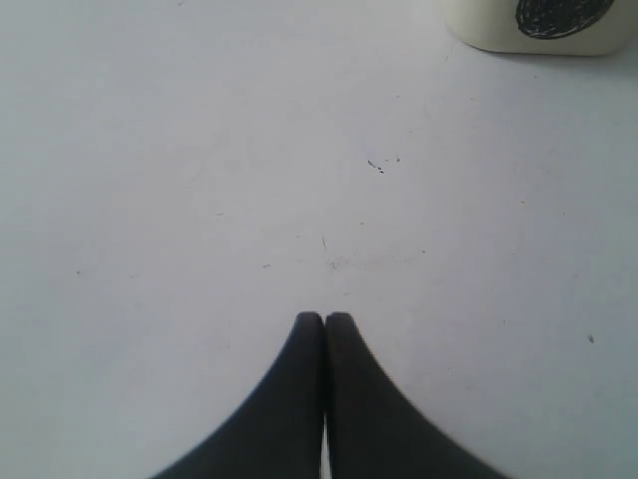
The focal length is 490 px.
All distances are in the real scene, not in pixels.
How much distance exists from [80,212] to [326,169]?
157 millimetres

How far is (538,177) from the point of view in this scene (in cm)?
34.0

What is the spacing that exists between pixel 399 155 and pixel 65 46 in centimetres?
29.9

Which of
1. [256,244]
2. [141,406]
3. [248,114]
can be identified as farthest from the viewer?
[248,114]

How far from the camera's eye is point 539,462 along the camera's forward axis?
22.1cm

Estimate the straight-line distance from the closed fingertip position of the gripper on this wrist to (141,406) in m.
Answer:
0.142

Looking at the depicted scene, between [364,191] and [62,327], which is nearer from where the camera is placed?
[62,327]

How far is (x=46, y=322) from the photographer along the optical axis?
245 mm

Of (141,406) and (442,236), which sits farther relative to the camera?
(442,236)

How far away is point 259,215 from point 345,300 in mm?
81

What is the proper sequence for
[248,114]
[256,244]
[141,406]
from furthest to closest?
[248,114] > [256,244] > [141,406]

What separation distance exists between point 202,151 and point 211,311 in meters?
0.131

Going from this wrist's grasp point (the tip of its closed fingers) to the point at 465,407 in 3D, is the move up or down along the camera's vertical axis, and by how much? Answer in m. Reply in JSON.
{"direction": "down", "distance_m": 0.057}

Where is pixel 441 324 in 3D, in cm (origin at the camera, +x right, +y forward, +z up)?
(6.5, 25.6, -5.6)

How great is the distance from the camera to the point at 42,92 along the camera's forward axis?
37.9cm

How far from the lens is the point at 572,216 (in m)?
0.318

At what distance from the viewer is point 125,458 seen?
0.692 ft

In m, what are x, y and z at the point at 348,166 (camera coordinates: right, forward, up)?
(0.022, 0.339, 0.035)

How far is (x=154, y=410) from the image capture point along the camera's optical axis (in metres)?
0.222

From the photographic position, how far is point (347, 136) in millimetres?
359

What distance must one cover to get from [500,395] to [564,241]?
11.6 centimetres

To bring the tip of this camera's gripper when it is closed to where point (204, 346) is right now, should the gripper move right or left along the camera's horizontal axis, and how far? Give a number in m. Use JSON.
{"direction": "left", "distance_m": 0.056}

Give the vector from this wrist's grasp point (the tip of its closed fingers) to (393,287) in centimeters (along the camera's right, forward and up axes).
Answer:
(4.0, 15.2, -0.7)

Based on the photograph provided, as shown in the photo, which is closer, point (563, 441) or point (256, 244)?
point (563, 441)

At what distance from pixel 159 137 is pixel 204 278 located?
0.430 feet

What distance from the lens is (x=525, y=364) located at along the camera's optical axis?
0.244 m

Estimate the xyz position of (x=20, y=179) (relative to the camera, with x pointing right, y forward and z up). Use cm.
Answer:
(-18.9, 31.6, 2.4)
